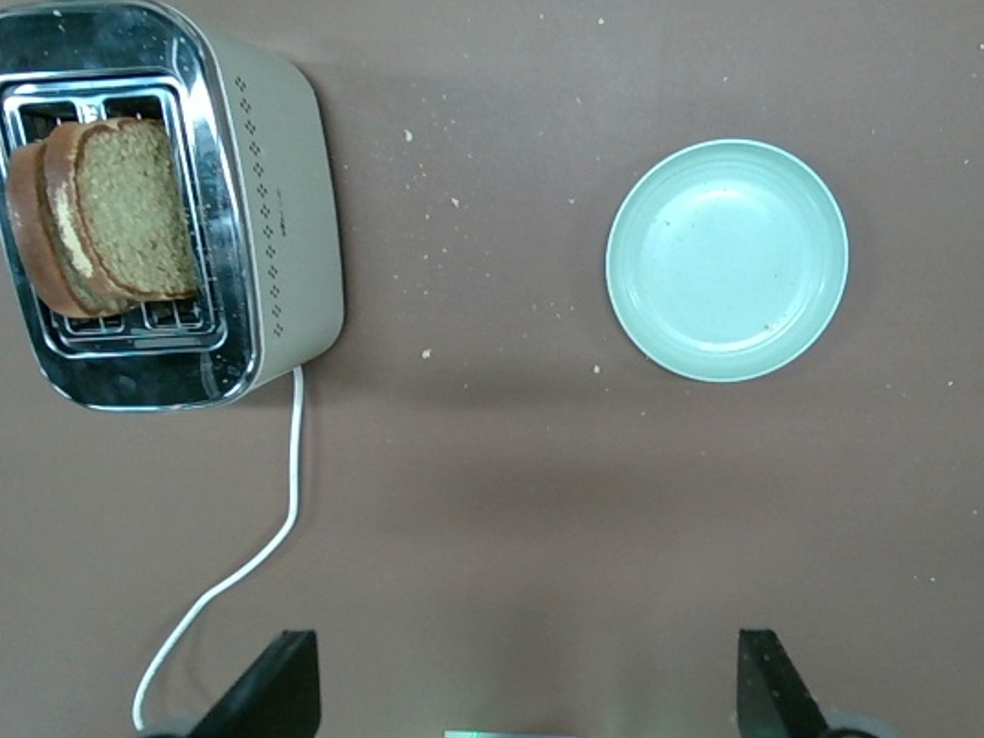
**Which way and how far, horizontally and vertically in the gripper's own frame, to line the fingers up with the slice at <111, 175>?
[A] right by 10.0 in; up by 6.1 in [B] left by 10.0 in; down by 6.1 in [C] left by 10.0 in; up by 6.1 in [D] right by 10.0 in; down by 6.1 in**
[C]

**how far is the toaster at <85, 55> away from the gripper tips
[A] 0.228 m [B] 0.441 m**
[B]

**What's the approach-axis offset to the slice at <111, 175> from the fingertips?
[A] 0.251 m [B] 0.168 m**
[A]

